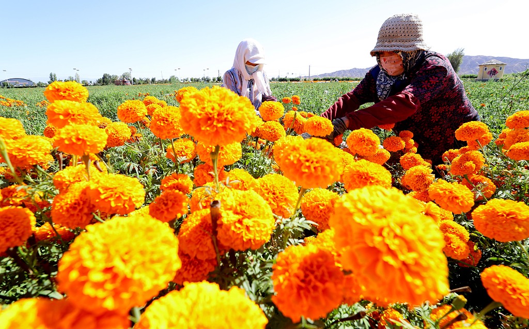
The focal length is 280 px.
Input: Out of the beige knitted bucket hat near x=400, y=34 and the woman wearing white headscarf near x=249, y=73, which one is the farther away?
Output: woman wearing white headscarf
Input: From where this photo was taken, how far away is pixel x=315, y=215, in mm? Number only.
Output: 761
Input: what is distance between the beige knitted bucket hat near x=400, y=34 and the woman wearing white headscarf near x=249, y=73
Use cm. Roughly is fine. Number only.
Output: 115
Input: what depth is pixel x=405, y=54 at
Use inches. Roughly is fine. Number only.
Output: 56
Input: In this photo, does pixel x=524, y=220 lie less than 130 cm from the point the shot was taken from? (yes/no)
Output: yes
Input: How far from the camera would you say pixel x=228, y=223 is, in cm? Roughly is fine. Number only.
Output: 58
